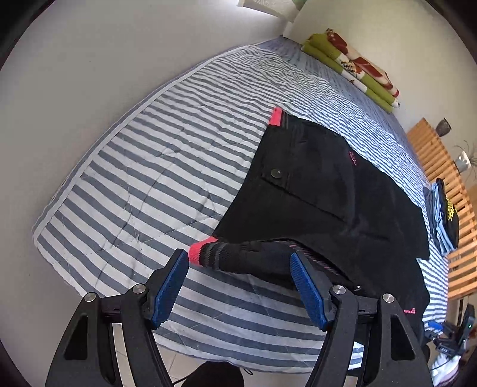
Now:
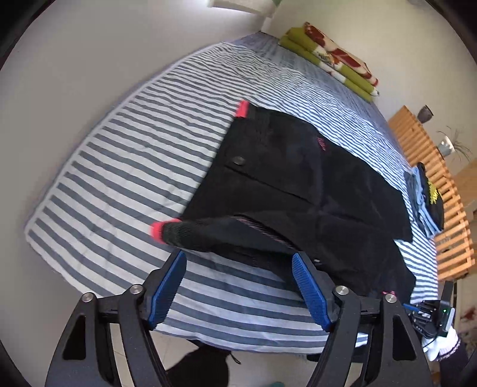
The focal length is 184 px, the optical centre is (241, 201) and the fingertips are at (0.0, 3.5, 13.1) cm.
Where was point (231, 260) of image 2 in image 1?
[268, 282]
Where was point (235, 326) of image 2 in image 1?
[267, 349]
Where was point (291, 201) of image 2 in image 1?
[327, 220]
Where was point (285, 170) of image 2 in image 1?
[320, 185]
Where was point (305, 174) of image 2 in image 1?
[338, 191]
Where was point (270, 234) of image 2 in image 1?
[315, 258]
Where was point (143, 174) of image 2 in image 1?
[172, 182]
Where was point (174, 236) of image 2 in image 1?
[214, 259]
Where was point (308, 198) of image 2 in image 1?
[342, 216]
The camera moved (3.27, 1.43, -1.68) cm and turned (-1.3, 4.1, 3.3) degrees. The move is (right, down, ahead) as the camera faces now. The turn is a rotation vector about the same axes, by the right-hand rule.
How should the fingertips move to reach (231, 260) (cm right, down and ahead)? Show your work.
Match in image 1: (268, 282)
Lens distortion: too large to triangulate
Depth ≈ 21.5 cm
Right of the camera ≈ -1.2 cm
Down from the camera ≈ 7.2 cm
Offset = (right, down, depth) - fingertips = (-1.2, 7.2, 21.5) - (0.0, 3.5, 13.1) = (-1.2, 3.7, 8.4) cm
Is that point where the fingertips would close? no
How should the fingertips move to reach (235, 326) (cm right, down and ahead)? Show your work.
Match in image 1: (267, 349)
Lens distortion: too large to triangulate
Depth ≈ 17.5 cm
Right of the camera ≈ -0.6 cm
Down from the camera ≈ 14.4 cm
Offset = (right, down, depth) - fingertips = (-0.6, 14.4, 17.5) - (0.0, 3.5, 13.1) = (-0.6, 10.9, 4.4) cm
Is that point where the fingertips would close? no
